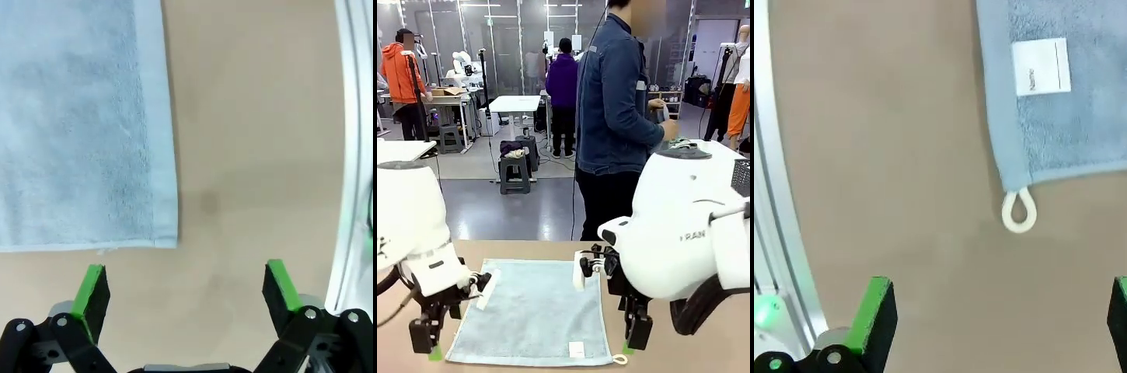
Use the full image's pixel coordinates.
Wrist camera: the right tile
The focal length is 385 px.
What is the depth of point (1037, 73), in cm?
22.2
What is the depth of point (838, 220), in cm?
24.5
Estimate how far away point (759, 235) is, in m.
0.393
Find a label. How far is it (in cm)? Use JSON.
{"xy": [1042, 65], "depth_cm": 22.1}
